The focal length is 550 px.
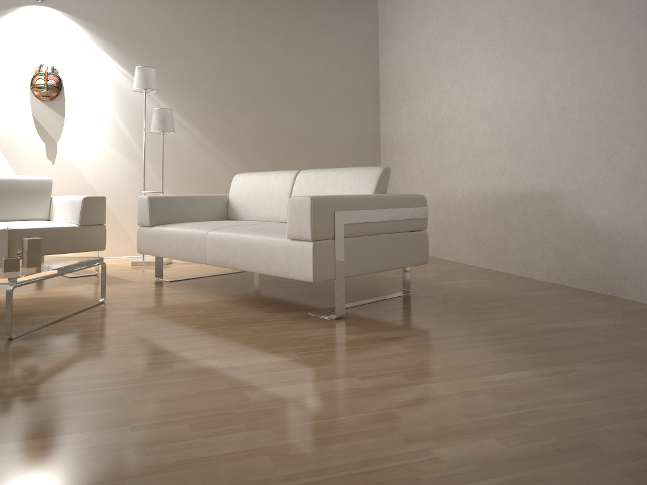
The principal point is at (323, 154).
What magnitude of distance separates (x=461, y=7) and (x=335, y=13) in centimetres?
174

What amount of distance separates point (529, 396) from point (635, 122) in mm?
1930

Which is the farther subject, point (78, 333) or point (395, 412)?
point (78, 333)

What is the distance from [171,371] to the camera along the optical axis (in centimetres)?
187

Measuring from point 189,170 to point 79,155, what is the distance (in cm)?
98

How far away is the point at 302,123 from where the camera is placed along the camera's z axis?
5729mm

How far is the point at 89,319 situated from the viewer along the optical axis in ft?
8.68

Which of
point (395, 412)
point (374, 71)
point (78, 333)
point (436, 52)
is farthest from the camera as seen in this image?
point (374, 71)

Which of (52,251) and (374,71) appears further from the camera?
(374,71)

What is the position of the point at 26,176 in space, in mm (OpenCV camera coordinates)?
(-2293, 174, 4276)

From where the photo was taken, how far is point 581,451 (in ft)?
4.17

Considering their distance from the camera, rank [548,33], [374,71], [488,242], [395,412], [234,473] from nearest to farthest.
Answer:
[234,473] < [395,412] < [548,33] < [488,242] < [374,71]

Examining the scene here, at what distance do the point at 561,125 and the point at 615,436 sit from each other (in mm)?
2419

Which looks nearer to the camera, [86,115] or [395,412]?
[395,412]

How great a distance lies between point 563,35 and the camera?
3.46 meters

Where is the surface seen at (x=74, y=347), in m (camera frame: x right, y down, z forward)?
(-0.98, 0.76, 2.18)

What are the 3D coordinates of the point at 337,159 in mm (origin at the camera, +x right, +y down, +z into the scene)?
(150, 57, 5826)

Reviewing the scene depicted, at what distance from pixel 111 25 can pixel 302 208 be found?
140 inches

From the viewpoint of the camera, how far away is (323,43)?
586 cm

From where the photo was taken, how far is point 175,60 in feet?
17.6

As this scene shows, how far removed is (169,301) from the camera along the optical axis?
3.05 metres

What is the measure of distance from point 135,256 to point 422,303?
10.3ft

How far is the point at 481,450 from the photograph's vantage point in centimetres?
128
